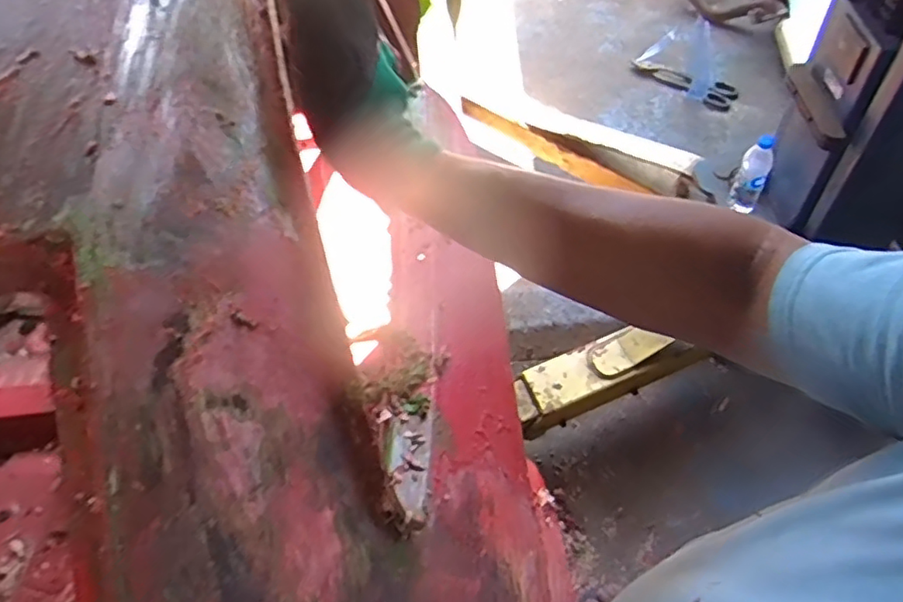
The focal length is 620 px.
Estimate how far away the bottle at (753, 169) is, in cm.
143.5
